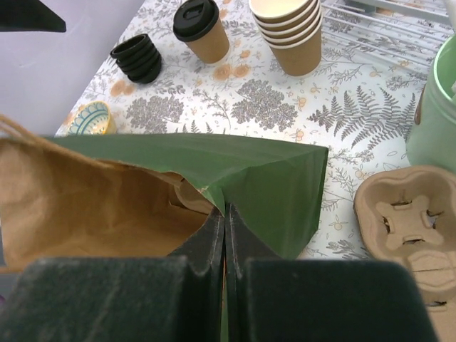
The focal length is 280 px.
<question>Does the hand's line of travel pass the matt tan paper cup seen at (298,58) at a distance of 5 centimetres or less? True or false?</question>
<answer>False.</answer>
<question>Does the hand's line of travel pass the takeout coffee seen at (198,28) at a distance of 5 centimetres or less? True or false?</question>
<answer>False.</answer>
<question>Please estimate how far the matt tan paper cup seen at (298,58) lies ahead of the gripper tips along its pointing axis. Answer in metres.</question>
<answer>0.315 metres.</answer>
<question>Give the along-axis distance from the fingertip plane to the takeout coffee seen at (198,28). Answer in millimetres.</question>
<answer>405 millimetres.</answer>
